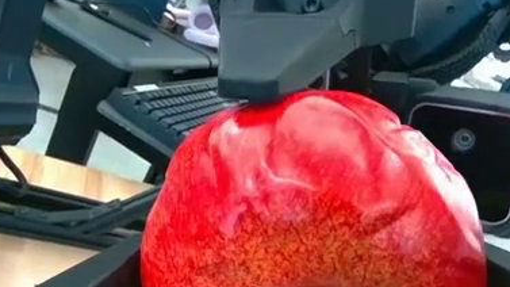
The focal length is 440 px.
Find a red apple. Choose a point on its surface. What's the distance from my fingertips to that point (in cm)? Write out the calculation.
Where the fingertips would meet: pixel (305, 254), depth ≈ 11.0 cm
Red apple: pixel (313, 261), depth ≈ 7.7 cm
Forward = object depth − fingertip depth = 7.7 − 11.0 = -3.3 cm
Right of the fingertips ≈ -0.2 cm
Down from the fingertips ≈ -0.4 cm
Straight-line distance = √(forward² + right² + down²) = √((-3.3)² + (-0.2)² + (-0.4)²) = 3.3 cm
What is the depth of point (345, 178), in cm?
7.6
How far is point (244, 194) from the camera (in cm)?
7.7
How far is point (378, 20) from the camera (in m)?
0.122
